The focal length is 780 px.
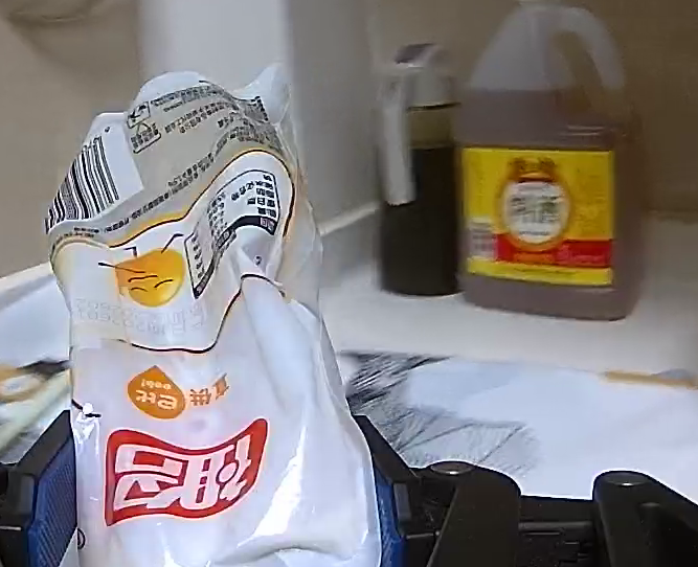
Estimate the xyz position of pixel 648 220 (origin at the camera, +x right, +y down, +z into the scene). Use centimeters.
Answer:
(25.1, -4.9, 62.0)

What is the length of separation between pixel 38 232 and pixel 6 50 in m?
0.144

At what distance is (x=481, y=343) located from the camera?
54.6 cm

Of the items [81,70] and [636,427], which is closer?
[636,427]

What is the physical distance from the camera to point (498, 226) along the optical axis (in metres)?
0.576

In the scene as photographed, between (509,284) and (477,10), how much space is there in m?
0.242

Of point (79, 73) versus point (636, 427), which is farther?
point (79, 73)

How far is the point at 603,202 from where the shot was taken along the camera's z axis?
532 mm

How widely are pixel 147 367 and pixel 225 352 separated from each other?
12 mm

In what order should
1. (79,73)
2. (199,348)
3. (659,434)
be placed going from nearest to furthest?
(199,348), (659,434), (79,73)

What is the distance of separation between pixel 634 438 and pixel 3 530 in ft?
1.071

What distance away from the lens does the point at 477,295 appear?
0.608 metres

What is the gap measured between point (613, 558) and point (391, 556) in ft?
0.117

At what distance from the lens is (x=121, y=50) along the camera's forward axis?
627 millimetres

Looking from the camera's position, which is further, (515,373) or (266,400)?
(515,373)

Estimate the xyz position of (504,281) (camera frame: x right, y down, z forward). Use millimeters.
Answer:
(119, -1, 588)

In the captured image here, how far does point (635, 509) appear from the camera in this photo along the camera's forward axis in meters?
0.087

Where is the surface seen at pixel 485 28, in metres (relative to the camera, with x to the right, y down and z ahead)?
(0.123, -0.218, 0.651)

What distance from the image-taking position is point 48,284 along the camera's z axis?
22.31 inches

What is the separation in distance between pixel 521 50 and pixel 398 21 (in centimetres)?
17.6

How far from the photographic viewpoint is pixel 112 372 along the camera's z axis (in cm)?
11.6

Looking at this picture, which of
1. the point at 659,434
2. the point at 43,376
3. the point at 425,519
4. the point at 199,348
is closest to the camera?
the point at 425,519

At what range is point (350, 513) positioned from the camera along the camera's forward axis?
0.109m
